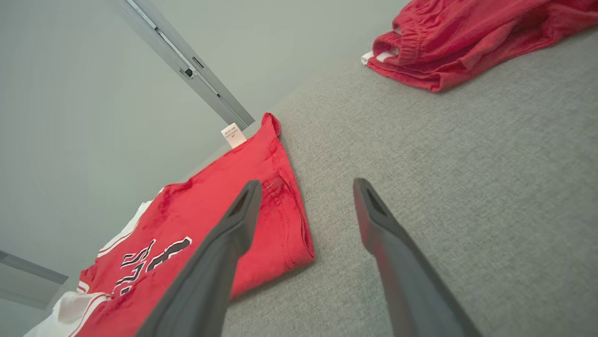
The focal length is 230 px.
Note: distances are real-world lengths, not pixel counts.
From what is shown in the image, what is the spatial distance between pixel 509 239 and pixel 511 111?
95mm

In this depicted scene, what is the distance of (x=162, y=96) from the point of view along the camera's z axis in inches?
22.83

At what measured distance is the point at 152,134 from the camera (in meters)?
0.620

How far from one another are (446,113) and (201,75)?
1.918 feet

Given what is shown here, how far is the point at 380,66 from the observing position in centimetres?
27.4

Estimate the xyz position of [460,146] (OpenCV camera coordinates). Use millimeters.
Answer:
(115, -15, 159)

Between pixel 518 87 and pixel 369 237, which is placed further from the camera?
pixel 518 87

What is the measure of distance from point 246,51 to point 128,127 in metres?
0.370

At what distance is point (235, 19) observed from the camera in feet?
1.732

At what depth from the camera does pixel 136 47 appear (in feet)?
1.667

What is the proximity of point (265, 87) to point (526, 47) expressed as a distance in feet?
1.808

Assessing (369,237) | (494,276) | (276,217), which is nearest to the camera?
(369,237)

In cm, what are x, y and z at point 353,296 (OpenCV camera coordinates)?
(3.4, 7.9, 13.9)

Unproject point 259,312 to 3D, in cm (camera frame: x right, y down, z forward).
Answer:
(-2.8, 10.3, 16.2)

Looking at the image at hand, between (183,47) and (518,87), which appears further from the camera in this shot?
(183,47)

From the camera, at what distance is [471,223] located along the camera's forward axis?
12.9 cm

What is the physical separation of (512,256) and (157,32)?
69.0 centimetres

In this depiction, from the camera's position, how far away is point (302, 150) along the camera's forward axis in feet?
0.833

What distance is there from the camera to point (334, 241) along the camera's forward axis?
0.166 m

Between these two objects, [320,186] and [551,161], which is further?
[320,186]

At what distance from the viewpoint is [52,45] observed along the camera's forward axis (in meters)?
0.452

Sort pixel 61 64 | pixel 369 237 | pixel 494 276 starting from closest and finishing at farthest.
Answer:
pixel 369 237
pixel 494 276
pixel 61 64

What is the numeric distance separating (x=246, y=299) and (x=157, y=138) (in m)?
0.602
